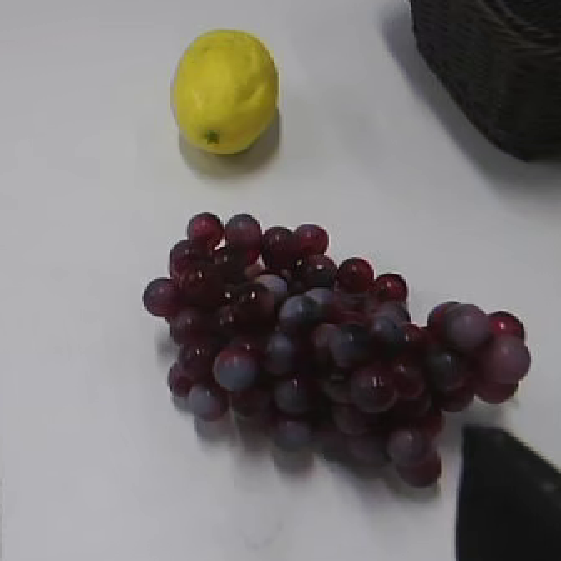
the lemon @ 226,92 along-axis distance ahead of gripper (inches): 13.9
TCP lateral offset to the lemon @ 226,92 (inches; use signs: + is right): +0.2
